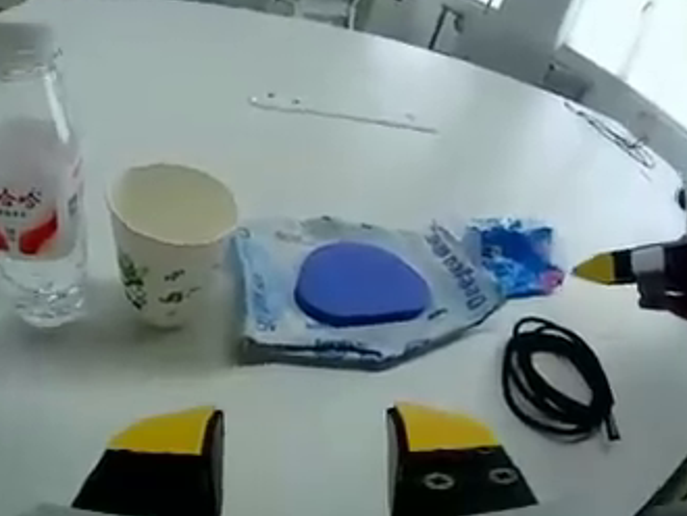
<question>The flat wipes pack at column 361, row 286: less than 70 centimeters from camera?</question>
<answer>Yes.</answer>
<question>The surface at column 313, row 127: less than 30 centimeters from camera?</question>
<answer>No.</answer>
<question>The white table at column 252, row 161: less than 70 centimeters from camera?</question>
<answer>Yes.</answer>
<question>The surface at column 338, row 275: less than 41 centimeters from camera?</question>
<answer>Yes.</answer>
<question>The surface at column 196, row 446: less than 20 centimeters from camera?</question>
<answer>Yes.</answer>
<question>The surface at column 263, row 394: less than 30 centimeters from camera?</question>
<answer>Yes.</answer>
<question>Estimate how far from the lens the surface at column 625, row 161 is.</question>
<answer>110.7 centimeters.</answer>
<question>So how far away from us is the surface at column 88, row 423 in this picture?</question>
<answer>18.7 centimeters.</answer>
